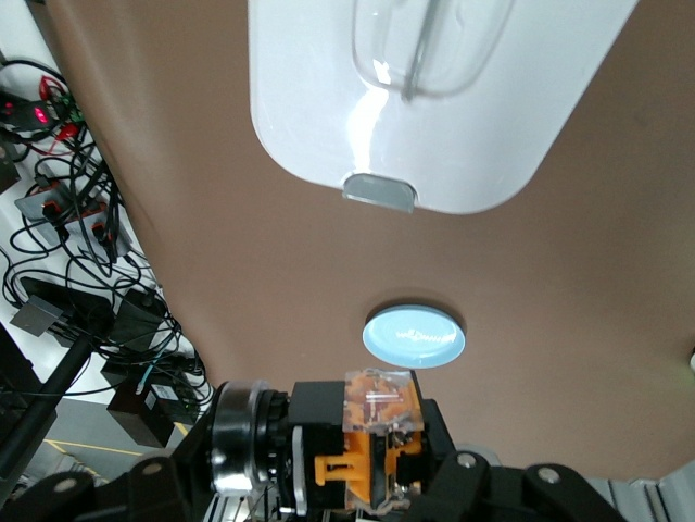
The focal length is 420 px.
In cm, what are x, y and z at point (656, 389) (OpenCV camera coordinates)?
(57.8, 23.9, 78.3)

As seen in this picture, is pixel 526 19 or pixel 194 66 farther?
pixel 194 66

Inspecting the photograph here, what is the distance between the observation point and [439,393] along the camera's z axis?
2.996 feet

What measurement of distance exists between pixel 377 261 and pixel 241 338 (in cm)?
38.6

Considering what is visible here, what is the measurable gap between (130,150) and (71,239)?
0.212m

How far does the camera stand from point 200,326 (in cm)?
86.8

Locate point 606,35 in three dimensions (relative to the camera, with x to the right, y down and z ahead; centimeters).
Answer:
(16.5, -14.6, 26.7)

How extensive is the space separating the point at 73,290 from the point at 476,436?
979 millimetres

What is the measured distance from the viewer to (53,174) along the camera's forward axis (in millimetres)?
626

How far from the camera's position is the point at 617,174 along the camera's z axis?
1.603 feet

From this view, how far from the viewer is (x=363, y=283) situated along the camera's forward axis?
2.276 ft

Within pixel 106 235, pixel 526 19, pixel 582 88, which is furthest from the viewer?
pixel 106 235

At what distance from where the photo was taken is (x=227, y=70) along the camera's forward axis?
0.467 m

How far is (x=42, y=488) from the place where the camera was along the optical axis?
0.101 metres

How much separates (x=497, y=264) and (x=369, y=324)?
9.83 inches

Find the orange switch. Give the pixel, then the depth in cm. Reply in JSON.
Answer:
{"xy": [356, 465], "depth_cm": 11.9}

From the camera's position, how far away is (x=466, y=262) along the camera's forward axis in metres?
0.624

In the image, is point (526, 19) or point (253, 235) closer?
point (526, 19)
